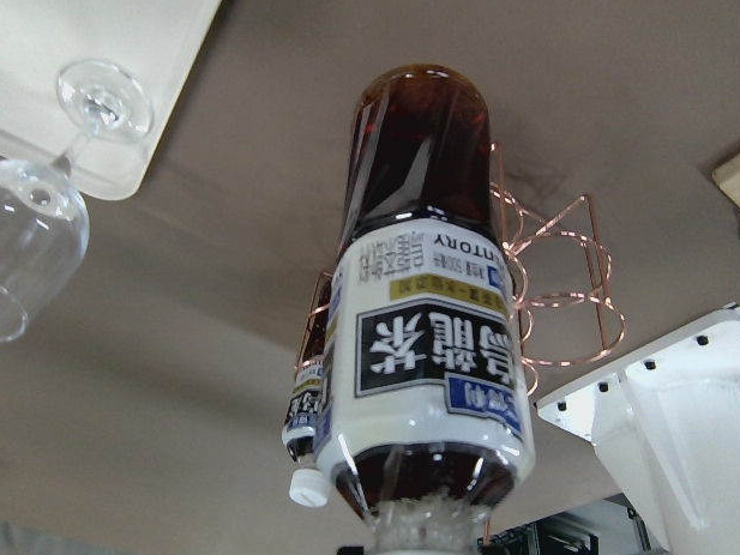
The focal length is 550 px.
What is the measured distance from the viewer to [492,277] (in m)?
0.178

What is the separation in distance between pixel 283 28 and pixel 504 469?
330 mm

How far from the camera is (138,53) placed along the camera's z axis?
0.390 m

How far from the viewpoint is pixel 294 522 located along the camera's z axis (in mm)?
1089

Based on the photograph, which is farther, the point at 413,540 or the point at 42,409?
the point at 42,409

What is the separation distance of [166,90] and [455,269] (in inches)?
12.78

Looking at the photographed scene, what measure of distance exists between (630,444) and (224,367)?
52.2 cm

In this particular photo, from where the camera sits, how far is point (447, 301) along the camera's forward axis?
0.537 ft

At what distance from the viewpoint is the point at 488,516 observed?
149mm

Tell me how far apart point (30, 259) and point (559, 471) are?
799 millimetres

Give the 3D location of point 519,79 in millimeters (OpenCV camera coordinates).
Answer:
(106, -140, 391)

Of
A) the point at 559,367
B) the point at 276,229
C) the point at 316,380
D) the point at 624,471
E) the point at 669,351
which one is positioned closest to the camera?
the point at 316,380

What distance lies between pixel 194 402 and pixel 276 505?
37.6cm

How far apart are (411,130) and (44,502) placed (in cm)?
119.2

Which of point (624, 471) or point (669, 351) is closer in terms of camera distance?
point (669, 351)

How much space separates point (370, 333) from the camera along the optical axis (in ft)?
0.536

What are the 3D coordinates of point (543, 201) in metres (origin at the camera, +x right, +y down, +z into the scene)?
(0.148, -0.064, 0.471)

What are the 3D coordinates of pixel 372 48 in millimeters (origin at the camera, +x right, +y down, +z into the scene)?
(2, -158, 381)

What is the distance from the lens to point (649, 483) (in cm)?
66.2

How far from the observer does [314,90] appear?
1.332 feet

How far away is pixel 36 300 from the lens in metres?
0.300

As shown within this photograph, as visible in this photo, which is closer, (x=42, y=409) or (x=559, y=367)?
(x=559, y=367)

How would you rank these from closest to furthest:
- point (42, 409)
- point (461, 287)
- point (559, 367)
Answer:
1. point (461, 287)
2. point (559, 367)
3. point (42, 409)
